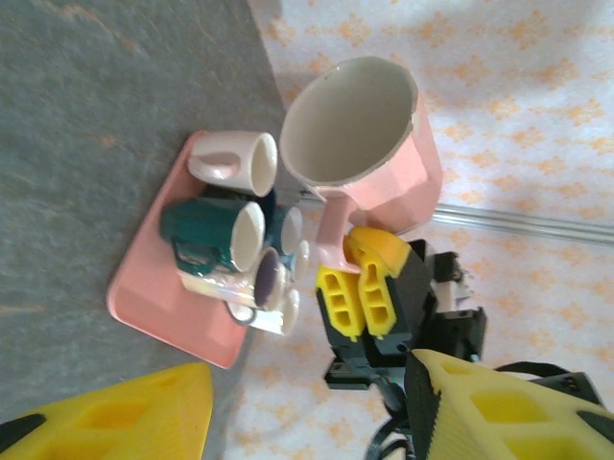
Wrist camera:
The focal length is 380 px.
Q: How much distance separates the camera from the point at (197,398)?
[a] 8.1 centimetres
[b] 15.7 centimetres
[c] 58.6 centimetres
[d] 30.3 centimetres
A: [a]
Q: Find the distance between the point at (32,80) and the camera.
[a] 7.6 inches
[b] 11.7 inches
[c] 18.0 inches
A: [b]
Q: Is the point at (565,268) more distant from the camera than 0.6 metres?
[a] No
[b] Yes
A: [b]
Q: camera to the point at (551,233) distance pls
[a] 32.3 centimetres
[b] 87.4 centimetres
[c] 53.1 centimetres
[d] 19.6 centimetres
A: [b]
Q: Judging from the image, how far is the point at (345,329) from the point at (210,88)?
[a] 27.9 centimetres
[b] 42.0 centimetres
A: [b]
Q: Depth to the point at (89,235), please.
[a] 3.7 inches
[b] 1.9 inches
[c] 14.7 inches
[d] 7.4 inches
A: [c]
